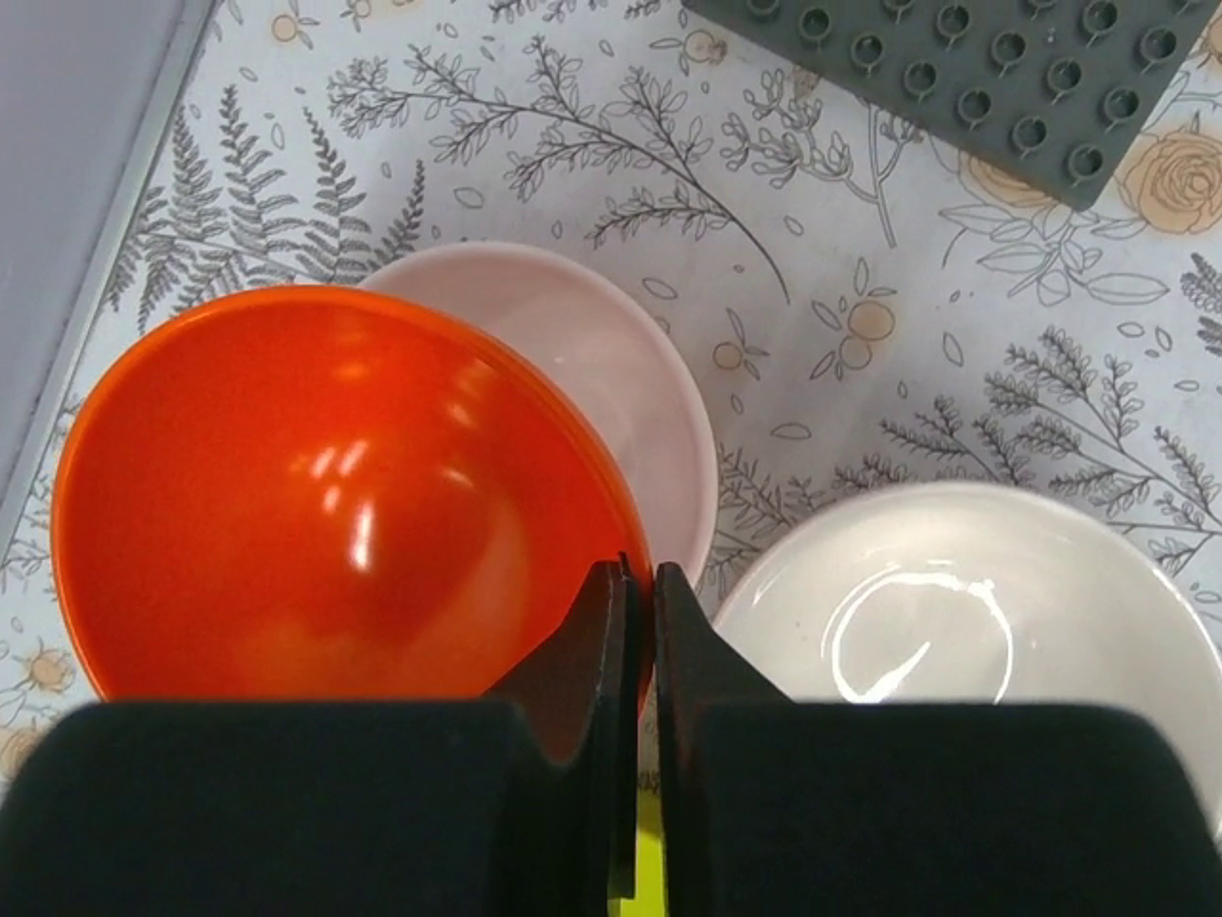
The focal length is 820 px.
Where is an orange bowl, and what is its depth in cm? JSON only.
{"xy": [340, 505], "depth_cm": 16.9}
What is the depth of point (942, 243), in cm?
23.1
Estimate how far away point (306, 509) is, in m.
0.168
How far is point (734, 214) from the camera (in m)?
0.241
